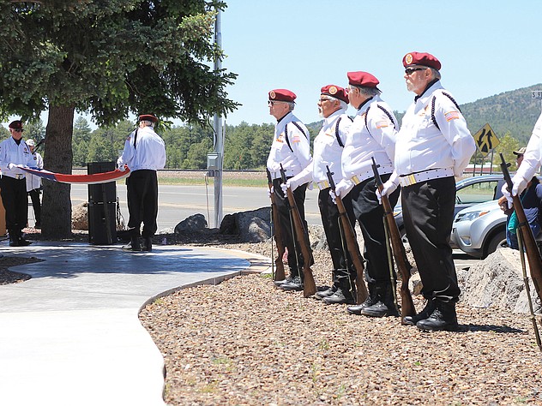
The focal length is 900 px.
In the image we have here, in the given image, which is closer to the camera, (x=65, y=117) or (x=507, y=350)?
(x=507, y=350)

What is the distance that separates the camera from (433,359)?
602 centimetres

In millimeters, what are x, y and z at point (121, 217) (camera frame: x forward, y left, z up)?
(18980, 3168, -318)

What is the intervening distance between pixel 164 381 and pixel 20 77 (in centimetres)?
763

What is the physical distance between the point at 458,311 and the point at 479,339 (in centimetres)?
158

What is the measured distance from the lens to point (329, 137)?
874 centimetres

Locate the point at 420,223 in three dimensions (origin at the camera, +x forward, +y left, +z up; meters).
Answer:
(7.02, -1.18, -0.16)

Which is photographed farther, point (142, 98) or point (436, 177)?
point (142, 98)

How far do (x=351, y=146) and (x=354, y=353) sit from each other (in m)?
2.38

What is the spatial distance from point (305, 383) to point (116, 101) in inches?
437

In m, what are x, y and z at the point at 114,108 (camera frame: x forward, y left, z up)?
(16.45, 2.87, 1.74)

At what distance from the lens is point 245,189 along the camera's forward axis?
47638 millimetres

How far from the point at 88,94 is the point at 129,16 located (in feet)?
10.2

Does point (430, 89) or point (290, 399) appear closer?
point (290, 399)

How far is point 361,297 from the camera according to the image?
831 centimetres

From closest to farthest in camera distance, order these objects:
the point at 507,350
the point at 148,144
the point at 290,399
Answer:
the point at 290,399
the point at 507,350
the point at 148,144

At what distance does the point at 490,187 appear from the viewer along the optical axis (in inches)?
635

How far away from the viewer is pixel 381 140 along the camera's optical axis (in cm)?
778

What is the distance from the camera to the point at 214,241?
1595 cm

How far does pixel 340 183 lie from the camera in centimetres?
818

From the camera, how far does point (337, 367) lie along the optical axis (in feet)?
19.1

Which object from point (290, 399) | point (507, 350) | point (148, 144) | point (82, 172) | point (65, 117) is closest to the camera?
point (290, 399)

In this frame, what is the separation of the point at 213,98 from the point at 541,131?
36.1 feet
